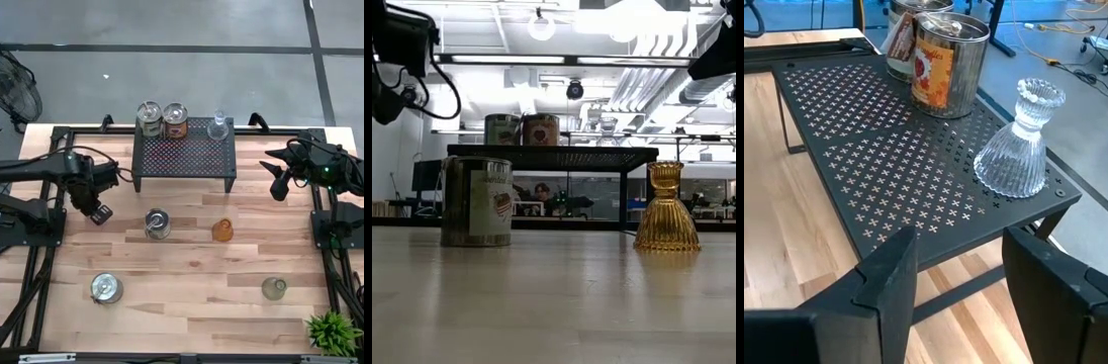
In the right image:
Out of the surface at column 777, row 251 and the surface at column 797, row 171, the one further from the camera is the surface at column 797, row 171.
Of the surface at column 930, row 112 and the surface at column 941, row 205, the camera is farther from the surface at column 930, row 112.
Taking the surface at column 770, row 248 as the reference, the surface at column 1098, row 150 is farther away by 173 centimeters.
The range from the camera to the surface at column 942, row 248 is 24 centimeters.
